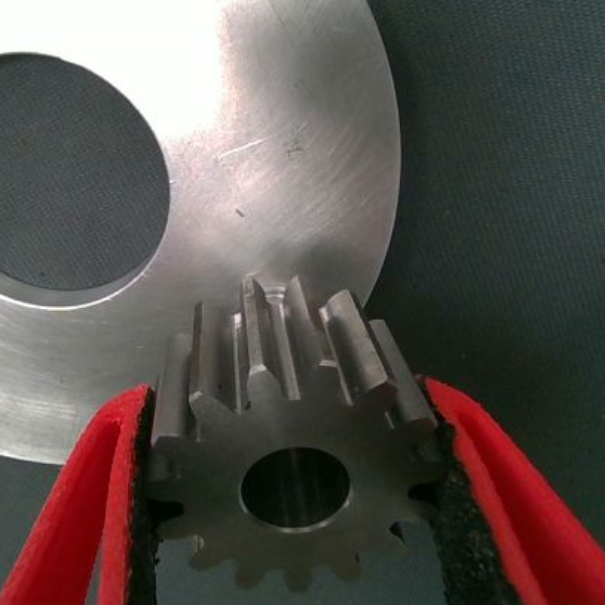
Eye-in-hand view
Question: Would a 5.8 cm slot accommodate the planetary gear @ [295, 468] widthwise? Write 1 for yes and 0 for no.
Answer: 1

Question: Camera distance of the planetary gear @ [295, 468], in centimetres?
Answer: I'd say 8.7 cm.

